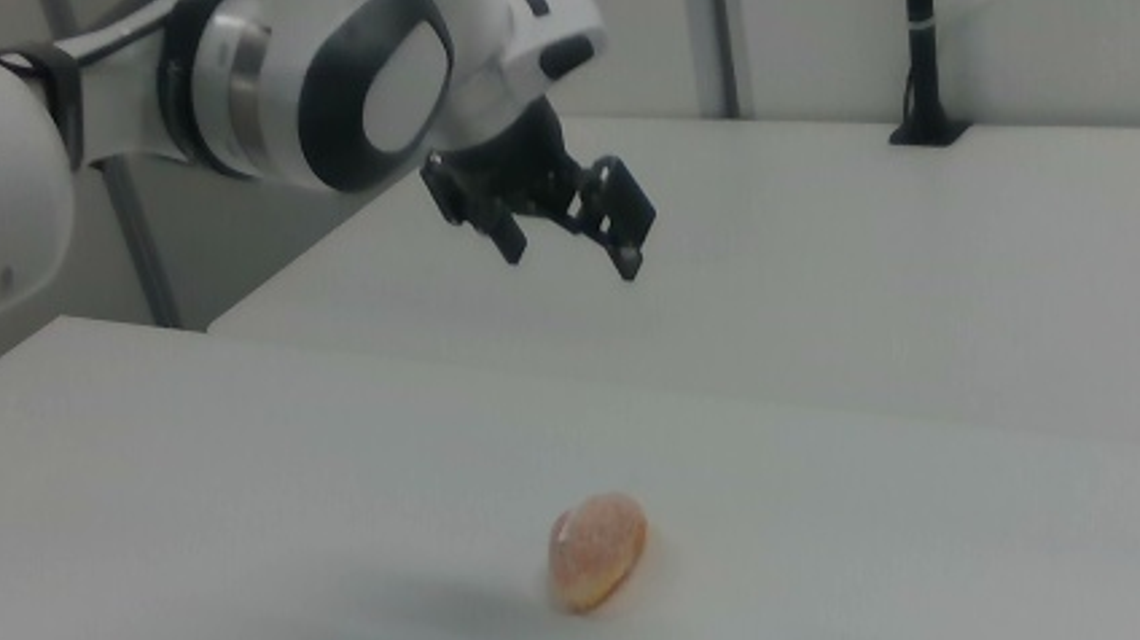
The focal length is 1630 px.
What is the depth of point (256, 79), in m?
0.817
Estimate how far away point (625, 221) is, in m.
1.007
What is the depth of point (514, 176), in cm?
97.8
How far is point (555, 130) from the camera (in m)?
0.986
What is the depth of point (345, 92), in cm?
80.8
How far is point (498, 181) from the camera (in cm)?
97.9
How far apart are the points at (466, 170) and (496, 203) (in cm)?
6.1
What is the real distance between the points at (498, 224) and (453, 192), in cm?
4.2
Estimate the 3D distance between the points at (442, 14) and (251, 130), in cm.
12.1
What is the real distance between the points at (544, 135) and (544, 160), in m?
0.015
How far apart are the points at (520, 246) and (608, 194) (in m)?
0.145
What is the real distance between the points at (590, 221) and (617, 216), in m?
0.029
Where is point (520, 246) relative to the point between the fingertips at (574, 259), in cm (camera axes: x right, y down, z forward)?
-3.7, -1.2, 2.0
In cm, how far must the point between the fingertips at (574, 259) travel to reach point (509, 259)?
4.6
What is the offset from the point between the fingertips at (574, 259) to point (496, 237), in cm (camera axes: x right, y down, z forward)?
-5.2, -1.3, -0.7
